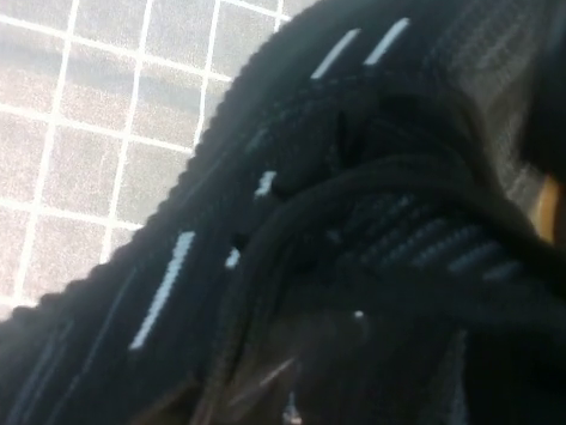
1. Say the depth of pixel 188,60.
16.0 inches
2. Give me the depth of pixel 103,198.
15.0 inches
3. I need to know: is pixel 22,12 over 30 inches from the camera?
no
4. how far between pixel 22,12 and pixel 75,260
5.2 inches
5. need distance pixel 188,60 to pixel 54,85
3.0 inches
